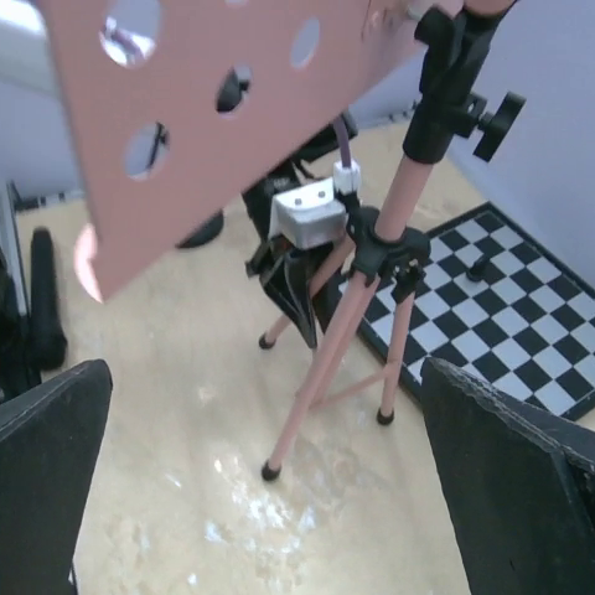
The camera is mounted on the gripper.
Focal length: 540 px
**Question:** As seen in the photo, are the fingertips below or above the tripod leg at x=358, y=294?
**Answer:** Below.

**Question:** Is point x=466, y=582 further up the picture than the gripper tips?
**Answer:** No.

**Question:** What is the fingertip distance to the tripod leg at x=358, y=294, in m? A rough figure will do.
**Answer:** 0.24 m.

